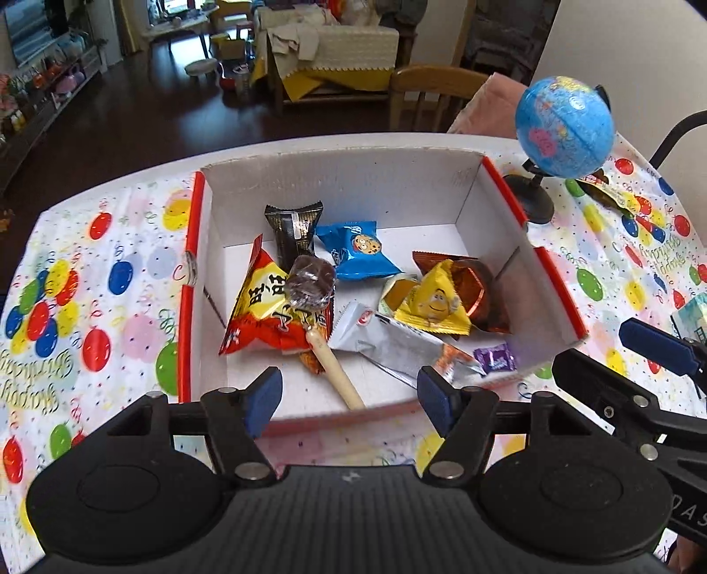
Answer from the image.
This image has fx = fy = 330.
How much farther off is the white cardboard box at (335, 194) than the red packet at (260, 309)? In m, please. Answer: 0.079 metres
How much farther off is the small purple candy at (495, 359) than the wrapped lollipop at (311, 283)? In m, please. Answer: 0.057 metres
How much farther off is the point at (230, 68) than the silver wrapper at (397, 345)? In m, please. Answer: 1.686 metres
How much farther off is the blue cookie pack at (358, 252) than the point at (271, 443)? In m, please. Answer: 0.054 metres
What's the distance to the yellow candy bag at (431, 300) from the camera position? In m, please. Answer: 0.254 metres
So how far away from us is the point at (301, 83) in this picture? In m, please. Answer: 1.584 metres
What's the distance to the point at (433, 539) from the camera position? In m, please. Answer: 0.041 metres
